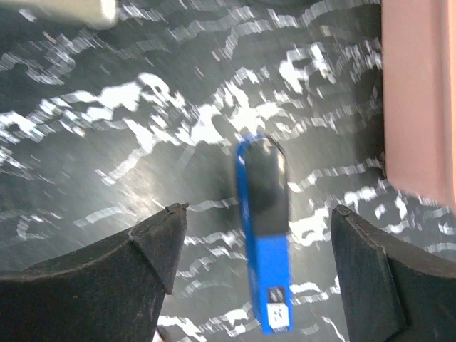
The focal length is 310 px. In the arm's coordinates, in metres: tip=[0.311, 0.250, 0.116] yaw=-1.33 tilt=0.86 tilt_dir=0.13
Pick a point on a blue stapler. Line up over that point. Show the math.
Blue stapler: at (262, 189)
Where the gripper would land: (249, 200)
Offset right in the image ≈ 0.008 m
Offset up in the image ≈ 0.007 m
Image right, in the arm's axes = (cos(yaw), sin(yaw)) = (cos(-1.33), sin(-1.33)) = (0.238, -0.971)
Image up, in the arm's axes = (-sin(yaw), cos(yaw)) = (0.971, 0.238)
Move = offset right × image right + offset up × image up = 0.008 × (0.238, -0.971) + 0.007 × (0.971, 0.238) = (0.009, -0.006) m
Goal = tip + move = (0.311, 0.250) + (0.009, -0.006) = (0.320, 0.244) m
Distance to move = √(0.009² + (-0.006)²) = 0.011 m
Already lined up (within 0.02 m)? 0.011 < 0.02, so yes
